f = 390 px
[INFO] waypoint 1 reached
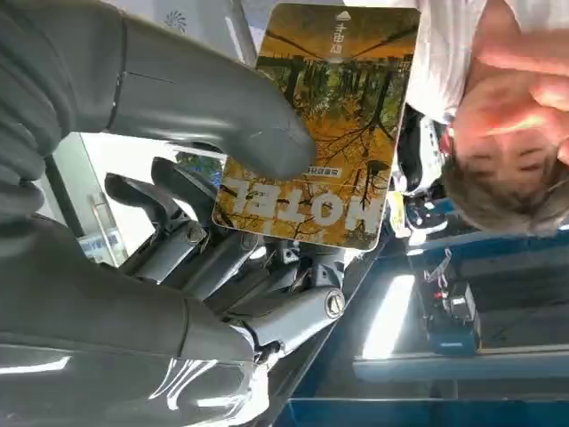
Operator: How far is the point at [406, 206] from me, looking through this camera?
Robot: 2.05 meters
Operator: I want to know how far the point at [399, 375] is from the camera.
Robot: 2.41 meters
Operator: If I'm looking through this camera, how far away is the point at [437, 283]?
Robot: 2.12 meters
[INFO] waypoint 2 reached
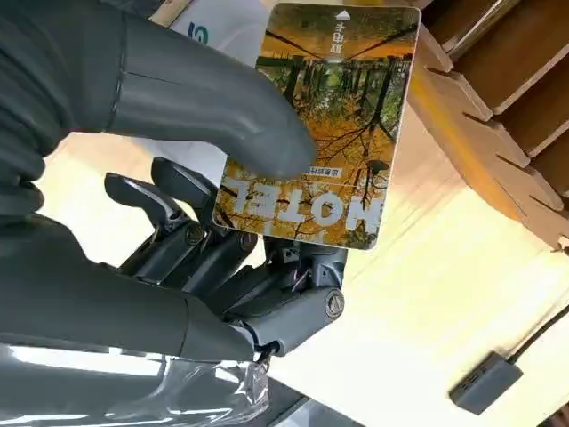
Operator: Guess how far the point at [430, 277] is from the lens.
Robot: 0.30 meters
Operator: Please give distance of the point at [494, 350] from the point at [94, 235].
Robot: 0.38 meters
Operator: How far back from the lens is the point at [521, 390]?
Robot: 0.42 meters
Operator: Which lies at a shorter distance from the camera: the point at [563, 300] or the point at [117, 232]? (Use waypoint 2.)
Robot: the point at [117, 232]
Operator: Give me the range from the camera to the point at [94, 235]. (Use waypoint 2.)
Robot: 0.23 meters
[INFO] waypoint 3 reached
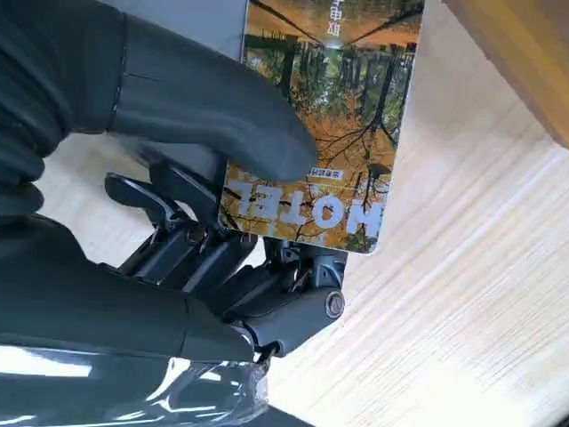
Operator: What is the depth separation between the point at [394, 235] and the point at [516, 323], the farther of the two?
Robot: 0.03 meters
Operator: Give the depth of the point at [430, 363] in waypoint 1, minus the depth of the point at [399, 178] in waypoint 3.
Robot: 2.12 meters
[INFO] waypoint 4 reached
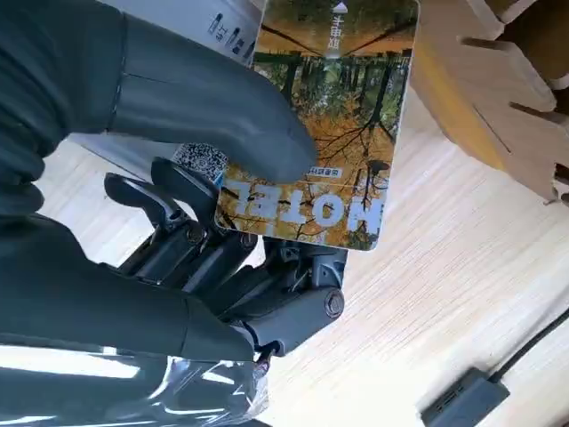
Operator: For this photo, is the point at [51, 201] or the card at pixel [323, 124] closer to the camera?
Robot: the card at pixel [323, 124]
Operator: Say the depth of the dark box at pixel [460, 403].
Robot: 0.32 meters
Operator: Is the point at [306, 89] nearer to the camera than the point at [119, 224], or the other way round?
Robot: the point at [306, 89]
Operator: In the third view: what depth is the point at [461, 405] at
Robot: 0.23 meters
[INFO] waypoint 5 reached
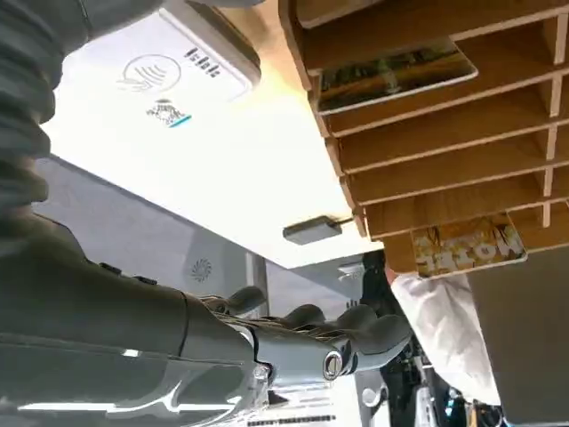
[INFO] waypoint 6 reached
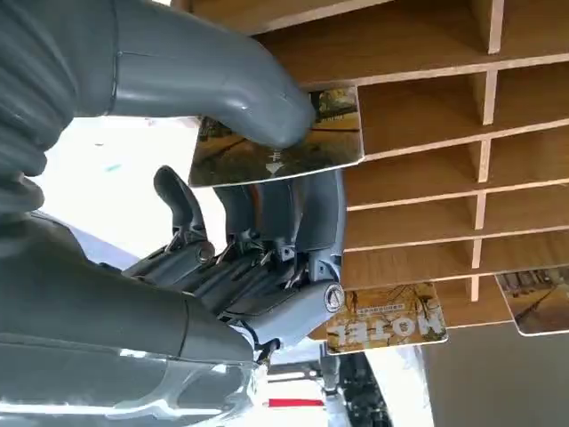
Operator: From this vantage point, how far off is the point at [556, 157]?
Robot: 0.15 meters
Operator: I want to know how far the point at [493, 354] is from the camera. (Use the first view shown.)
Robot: 2.11 meters
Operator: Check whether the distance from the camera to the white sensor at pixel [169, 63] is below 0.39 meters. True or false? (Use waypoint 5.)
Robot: true
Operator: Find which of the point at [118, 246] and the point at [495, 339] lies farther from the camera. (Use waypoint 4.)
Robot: the point at [495, 339]
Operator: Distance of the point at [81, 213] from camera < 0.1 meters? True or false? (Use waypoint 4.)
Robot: false
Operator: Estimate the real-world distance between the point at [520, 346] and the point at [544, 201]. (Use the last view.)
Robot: 0.17 meters
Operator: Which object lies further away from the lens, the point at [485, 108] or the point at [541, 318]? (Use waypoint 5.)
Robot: the point at [541, 318]
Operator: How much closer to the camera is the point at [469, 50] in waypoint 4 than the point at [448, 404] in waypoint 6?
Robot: 0.16 meters
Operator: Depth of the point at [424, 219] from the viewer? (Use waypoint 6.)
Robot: 0.18 meters
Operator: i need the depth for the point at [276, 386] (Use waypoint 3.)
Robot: 0.21 meters
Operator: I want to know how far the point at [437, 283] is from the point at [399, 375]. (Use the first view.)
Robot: 0.72 meters
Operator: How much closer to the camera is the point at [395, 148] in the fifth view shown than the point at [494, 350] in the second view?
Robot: 0.18 meters
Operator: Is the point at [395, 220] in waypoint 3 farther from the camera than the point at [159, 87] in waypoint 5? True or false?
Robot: false
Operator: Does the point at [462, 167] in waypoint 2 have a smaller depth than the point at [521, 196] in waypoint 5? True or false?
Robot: false
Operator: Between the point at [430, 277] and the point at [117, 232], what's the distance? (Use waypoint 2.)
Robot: 0.23 meters
